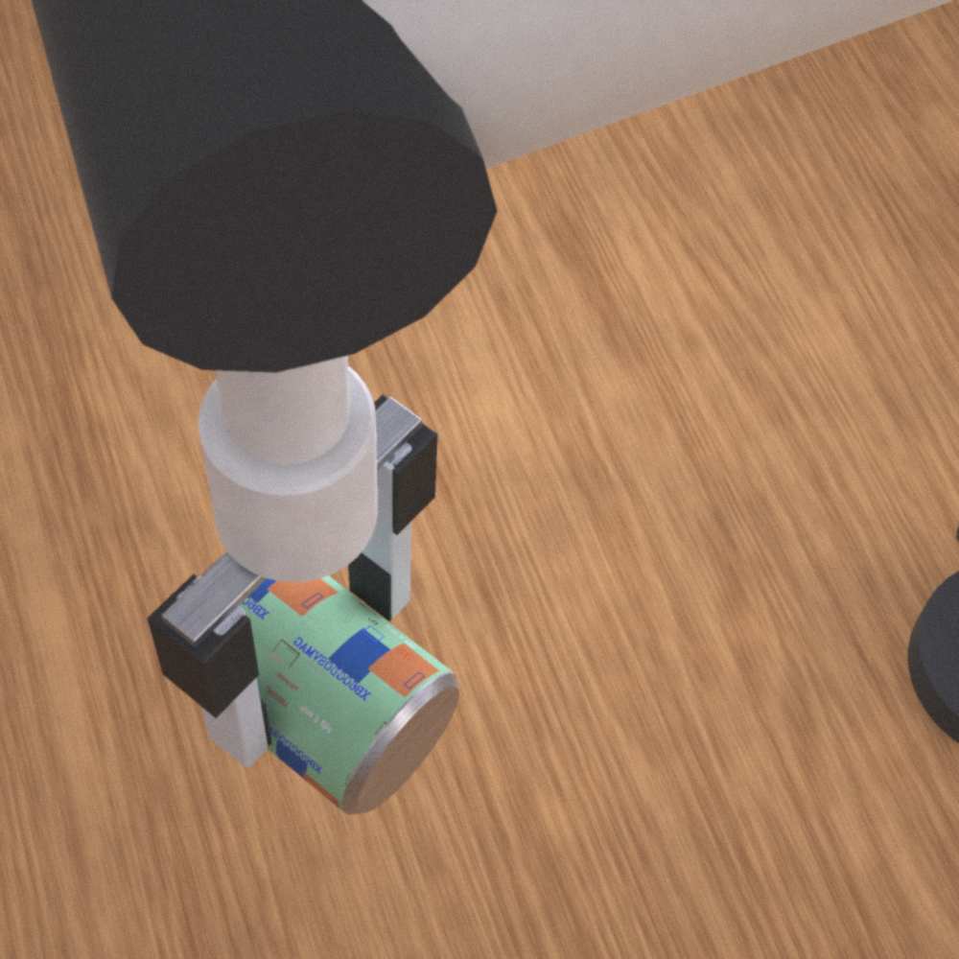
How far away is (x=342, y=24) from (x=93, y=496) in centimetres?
75.7

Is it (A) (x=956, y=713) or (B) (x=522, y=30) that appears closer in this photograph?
(B) (x=522, y=30)

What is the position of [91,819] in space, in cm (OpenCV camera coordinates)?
(-22.7, 19.9, 99.9)

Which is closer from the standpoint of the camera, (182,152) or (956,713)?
(182,152)

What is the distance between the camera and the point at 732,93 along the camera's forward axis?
1.304 meters

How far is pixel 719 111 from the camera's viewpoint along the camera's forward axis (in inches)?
50.95

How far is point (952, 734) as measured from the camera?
40.77 inches

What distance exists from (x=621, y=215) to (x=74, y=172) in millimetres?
400

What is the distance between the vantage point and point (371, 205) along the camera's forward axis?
15.92 inches

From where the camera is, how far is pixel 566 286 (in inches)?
47.48

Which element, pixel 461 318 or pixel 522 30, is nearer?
pixel 522 30

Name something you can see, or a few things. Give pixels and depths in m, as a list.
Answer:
- can [345,690]: 0.693 m

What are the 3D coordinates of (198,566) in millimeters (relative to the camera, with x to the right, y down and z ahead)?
(-179, 55, 1084)

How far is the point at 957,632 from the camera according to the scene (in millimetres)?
1042

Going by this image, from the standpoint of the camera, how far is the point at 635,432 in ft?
3.762

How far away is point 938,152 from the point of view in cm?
128.2

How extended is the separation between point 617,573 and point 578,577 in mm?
25

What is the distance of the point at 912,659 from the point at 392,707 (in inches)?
18.70
